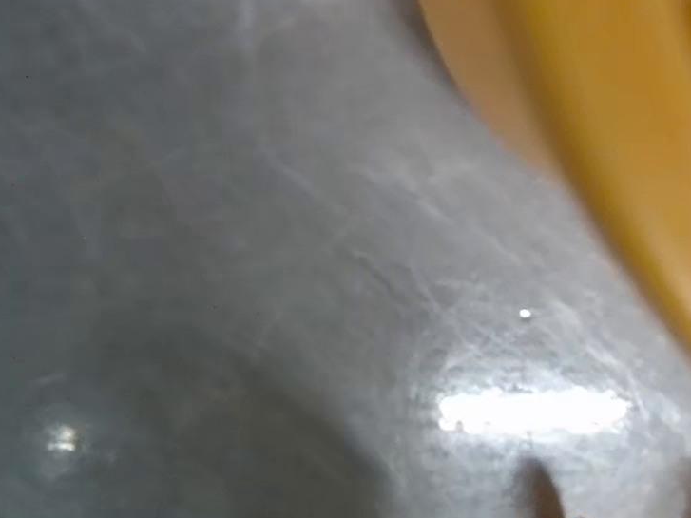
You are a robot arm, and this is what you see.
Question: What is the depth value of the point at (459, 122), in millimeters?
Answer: Estimated at 91 mm.

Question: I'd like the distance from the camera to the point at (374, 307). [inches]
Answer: Approximately 4 in.

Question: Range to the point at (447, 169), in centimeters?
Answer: Maybe 9 cm.

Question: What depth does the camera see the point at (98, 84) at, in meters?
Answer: Estimated at 0.09 m.

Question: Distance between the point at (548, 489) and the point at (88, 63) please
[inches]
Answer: About 4 in, straight-line.

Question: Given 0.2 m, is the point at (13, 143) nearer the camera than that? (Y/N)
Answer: Y

